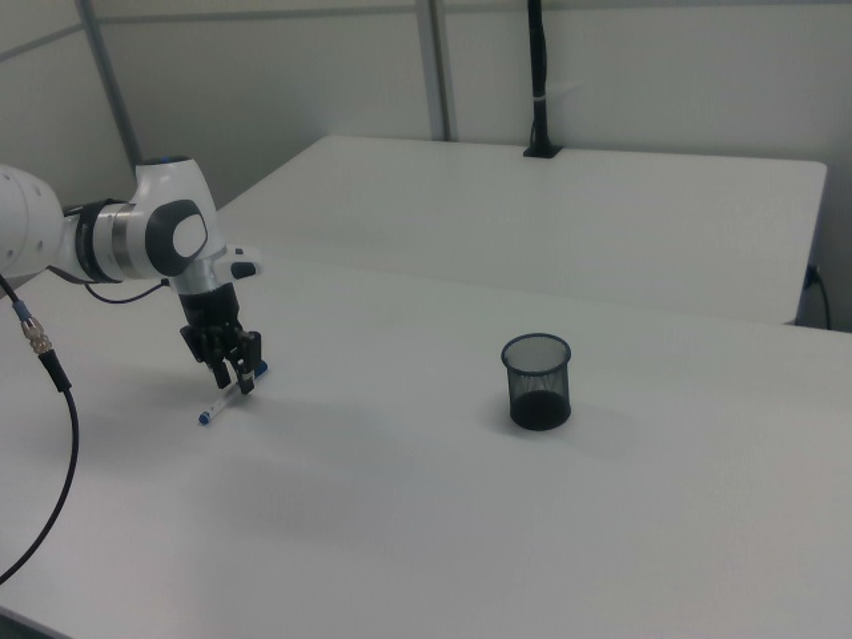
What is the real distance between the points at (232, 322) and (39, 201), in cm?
40.5
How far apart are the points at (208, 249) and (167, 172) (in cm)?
11.7
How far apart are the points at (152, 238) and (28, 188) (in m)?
0.213
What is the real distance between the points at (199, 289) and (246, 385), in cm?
17.4
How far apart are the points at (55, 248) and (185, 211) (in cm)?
23.5
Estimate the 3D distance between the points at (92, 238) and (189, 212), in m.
0.119
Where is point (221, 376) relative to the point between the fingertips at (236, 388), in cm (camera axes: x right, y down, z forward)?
-2.2, -1.8, 0.1
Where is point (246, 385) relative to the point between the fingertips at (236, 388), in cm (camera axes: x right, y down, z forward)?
2.2, -0.6, -2.9
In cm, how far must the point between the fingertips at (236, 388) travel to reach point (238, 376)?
4.4
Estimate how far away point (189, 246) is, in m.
1.011
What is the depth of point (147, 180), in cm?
101.6
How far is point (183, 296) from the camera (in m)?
1.128
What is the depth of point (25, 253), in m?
0.761
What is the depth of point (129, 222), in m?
0.972
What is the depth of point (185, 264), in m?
1.014
